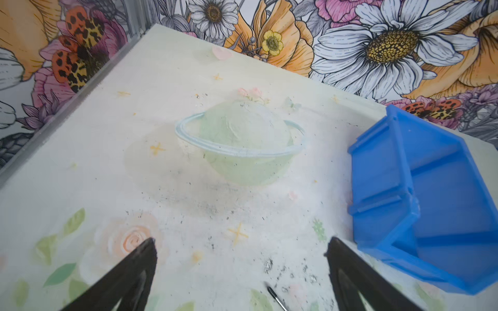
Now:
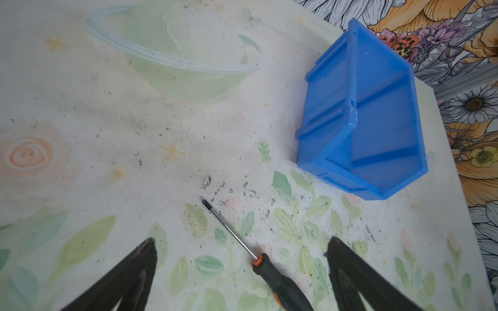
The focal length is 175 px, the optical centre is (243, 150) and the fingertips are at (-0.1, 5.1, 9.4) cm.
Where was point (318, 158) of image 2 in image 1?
[382, 245]
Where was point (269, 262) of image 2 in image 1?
out of view
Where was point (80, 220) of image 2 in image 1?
[167, 305]
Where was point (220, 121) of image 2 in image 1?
[275, 201]
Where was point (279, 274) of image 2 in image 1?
out of view
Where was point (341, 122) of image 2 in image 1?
[401, 208]
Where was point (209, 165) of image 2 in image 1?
[269, 247]
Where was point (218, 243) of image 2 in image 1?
out of view
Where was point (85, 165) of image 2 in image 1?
[172, 250]
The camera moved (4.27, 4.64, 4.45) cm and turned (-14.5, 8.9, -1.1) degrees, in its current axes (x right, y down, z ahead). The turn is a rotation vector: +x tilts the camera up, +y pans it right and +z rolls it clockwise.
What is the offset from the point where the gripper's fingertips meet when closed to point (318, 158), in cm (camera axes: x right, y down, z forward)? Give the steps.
Same point in image 1: (382, 245)
Lens distortion: small, but non-square pixels can throw off triangulation
Estimated depth ≈ 24.4 cm
Right of the camera = (x - centre x) * depth / focal length = (318 - 243) * 24.4 / 175 = 10.5 cm
Down from the camera = (y - centre y) * depth / focal length = (158 - 150) * 24.4 / 175 = 1.1 cm
Offset = (right, down, depth) - fingertips = (10.5, 1.1, 24.4) - (-0.1, 5.1, 9.4) = (10.6, -4.0, 15.0) cm
Between the fingers? no
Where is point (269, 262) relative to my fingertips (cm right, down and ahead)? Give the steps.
Same point in image 1: out of view, so can't triangulate
Estimated depth ≈ 22.7 cm
Right of the camera ≈ 3.4 cm
Down from the camera ≈ 13.6 cm
Offset = (right, down, depth) - fingertips = (3.4, 13.6, 22.7) - (-0.1, 5.1, 9.4) = (3.5, 8.5, 13.3) cm
Between the fingers? no
